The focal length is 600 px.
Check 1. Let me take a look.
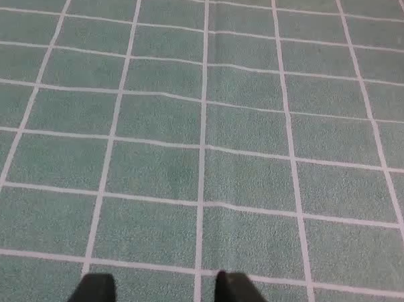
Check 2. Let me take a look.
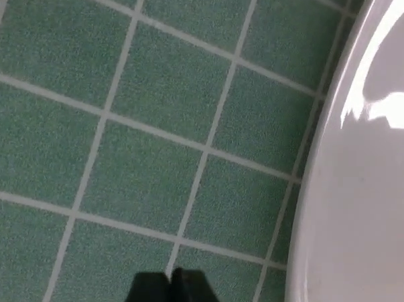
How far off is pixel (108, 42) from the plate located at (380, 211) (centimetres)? 15.2
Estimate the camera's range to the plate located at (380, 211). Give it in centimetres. 29.1
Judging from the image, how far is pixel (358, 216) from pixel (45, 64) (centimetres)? 15.8
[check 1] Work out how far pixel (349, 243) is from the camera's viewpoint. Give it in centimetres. 28.6
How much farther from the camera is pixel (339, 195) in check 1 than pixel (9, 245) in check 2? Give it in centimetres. 10.0
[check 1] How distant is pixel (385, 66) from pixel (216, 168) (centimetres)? 15.8
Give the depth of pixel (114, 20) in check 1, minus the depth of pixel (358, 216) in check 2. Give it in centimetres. 12.1
